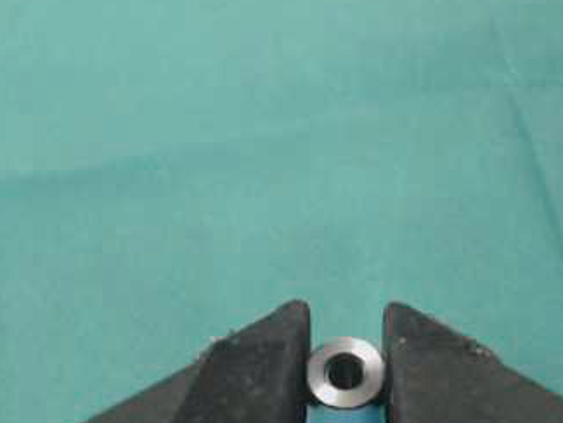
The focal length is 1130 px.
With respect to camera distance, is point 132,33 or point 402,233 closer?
point 402,233

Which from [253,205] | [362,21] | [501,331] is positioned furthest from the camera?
[362,21]

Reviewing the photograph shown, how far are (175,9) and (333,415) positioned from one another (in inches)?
9.81

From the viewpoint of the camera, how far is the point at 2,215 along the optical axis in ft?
1.100

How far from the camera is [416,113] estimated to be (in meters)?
0.343

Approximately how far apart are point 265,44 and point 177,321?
0.106 m

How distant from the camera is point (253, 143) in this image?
34.3 cm

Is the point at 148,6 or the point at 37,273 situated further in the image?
the point at 148,6

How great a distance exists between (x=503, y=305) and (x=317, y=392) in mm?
155

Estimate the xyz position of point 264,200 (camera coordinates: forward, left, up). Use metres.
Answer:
(0.329, 0.005, 0.003)

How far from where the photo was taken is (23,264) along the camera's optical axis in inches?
12.74

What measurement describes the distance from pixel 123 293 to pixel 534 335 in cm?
11.3

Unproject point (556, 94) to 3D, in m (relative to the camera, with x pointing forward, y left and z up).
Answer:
(0.342, -0.084, 0.036)

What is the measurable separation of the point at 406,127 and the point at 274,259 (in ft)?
0.198

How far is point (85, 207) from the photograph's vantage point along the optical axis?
33.4cm

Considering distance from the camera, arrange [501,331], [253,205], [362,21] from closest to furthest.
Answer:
[501,331] → [253,205] → [362,21]

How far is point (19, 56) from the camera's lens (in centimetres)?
37.6

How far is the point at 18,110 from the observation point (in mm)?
361

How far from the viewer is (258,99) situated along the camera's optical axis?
0.353 m

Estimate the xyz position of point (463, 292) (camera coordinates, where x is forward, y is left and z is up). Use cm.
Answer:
(30.2, -4.9, -2.2)

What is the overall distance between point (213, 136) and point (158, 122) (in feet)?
0.062

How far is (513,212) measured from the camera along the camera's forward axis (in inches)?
12.47

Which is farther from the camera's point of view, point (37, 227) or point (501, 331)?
point (37, 227)
